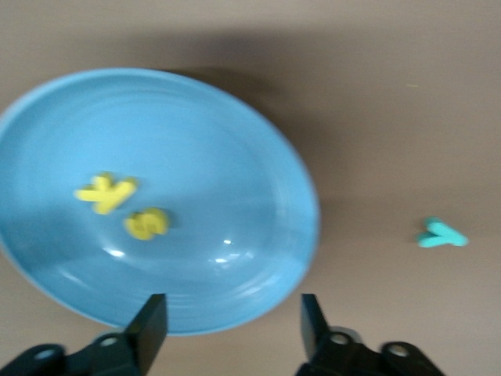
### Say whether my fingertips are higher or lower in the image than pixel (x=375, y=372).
The fingertips are higher in the image.

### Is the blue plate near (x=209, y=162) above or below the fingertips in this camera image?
In the camera image, the blue plate near (x=209, y=162) is above the fingertips.

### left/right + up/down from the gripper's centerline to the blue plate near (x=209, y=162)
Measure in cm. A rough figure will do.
Getting the TCP in line with the blue plate near (x=209, y=162) takes 2 cm left and 8 cm up.

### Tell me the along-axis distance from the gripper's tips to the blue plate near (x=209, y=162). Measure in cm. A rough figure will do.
Looking down the gripper's axis, the fingertips are behind the blue plate near (x=209, y=162) by 3 cm.

